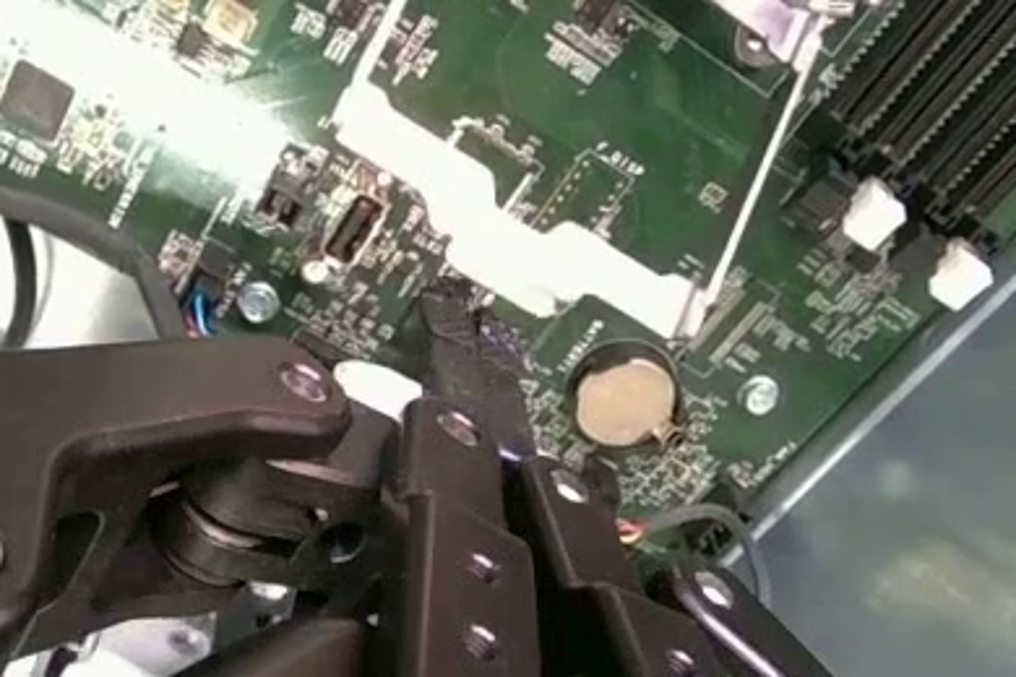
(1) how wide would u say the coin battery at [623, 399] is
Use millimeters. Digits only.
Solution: 20
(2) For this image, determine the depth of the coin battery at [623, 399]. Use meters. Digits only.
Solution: 0.20
